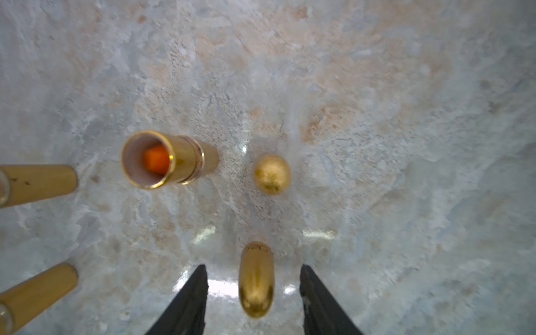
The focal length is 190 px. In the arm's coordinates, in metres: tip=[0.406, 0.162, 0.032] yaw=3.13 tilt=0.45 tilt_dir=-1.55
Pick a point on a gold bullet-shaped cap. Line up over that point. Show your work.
Gold bullet-shaped cap: at (255, 278)
Going straight down, the gripper lands at: (257, 274)
Error right in the picture ≈ -0.001 m
Error up in the picture ≈ 0.005 m, after correcting for the viewing angle (in raw pixels, the point is below the landing spot)
Picture right, in the arm's axes = (cos(yaw), sin(yaw)) = (cos(3.13), sin(3.13)) = (-1.000, 0.012)
Picture up, in the arm's axes = (-sin(yaw), cos(yaw)) = (-0.012, -1.000)
Move = error right × picture right + error up × picture up = -0.001 × (-1.000, 0.012) + 0.005 × (-0.012, -1.000) = (0.001, -0.005) m
Target = tip + move = (0.406, 0.162) + (0.001, -0.005) = (0.407, 0.157) m
Length of the move = √(0.001² + (-0.005)²) = 0.005 m
Already lined up (within 0.02 m)? 0.005 < 0.02, so yes
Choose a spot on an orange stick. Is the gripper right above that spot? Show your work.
Orange stick: at (162, 159)
Going straight down, the gripper lands at: (257, 274)
Error right in the picture ≈ -0.030 m
Error up in the picture ≈ 0.053 m
Picture right, in the arm's axes = (cos(yaw), sin(yaw)) = (cos(3.13), sin(3.13)) = (-1.000, 0.012)
Picture up, in the arm's axes = (-sin(yaw), cos(yaw)) = (-0.012, -1.000)
Move = error right × picture right + error up × picture up = -0.030 × (-1.000, 0.012) + 0.053 × (-0.012, -1.000) = (0.029, -0.053) m
Target = tip + move = (0.406, 0.162) + (0.029, -0.053) = (0.435, 0.109) m
Length of the move = √(0.029² + (-0.053)²) = 0.060 m
Lined up (within 0.02 m)? 0.060 ≥ 0.02, so no
